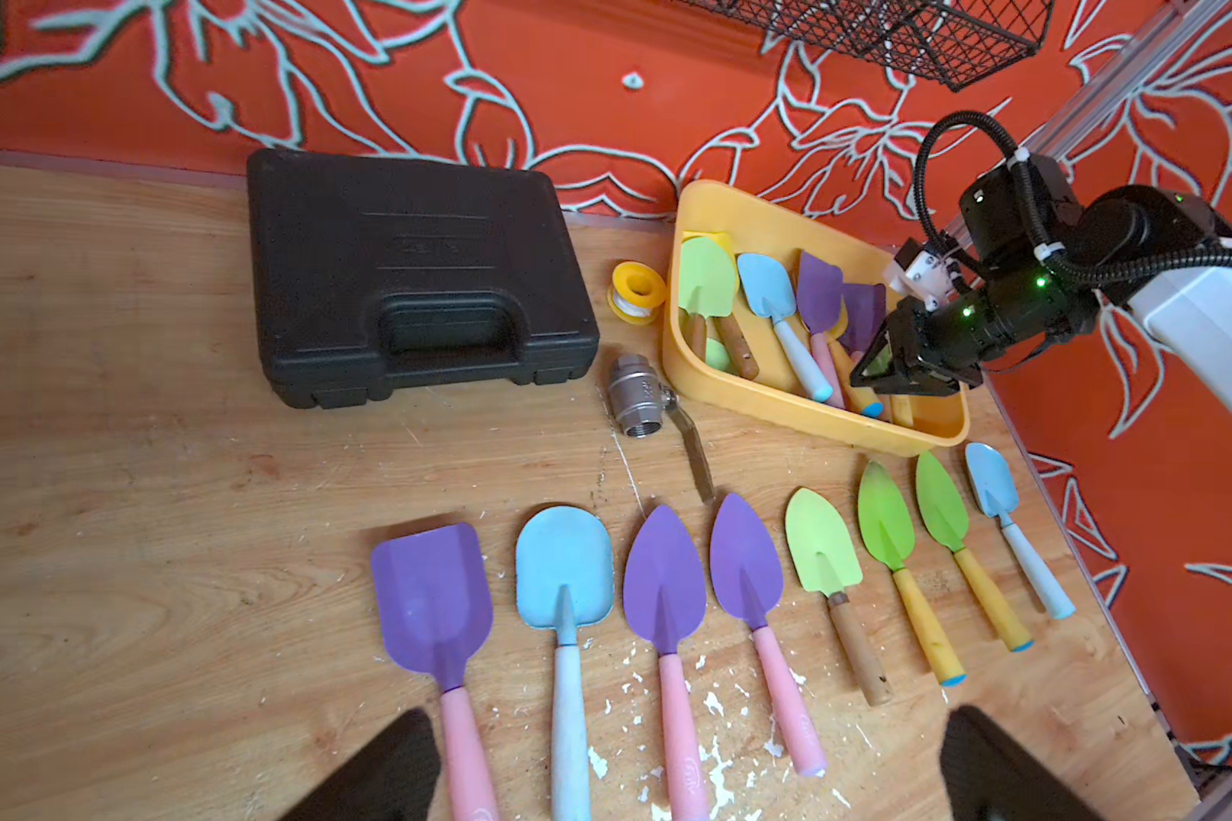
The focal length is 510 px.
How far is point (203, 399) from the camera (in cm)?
36.0
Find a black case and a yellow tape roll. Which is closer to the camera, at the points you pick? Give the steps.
Black case: at (420, 281), depth ≈ 39.0 cm
Yellow tape roll: at (639, 288), depth ≈ 54.1 cm
Depths: 39.0 < 54.1
Closer: black case
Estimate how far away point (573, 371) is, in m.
0.46
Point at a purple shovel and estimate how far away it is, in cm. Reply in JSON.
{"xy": [664, 593], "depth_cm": 42.4}
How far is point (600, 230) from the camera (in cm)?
57.8
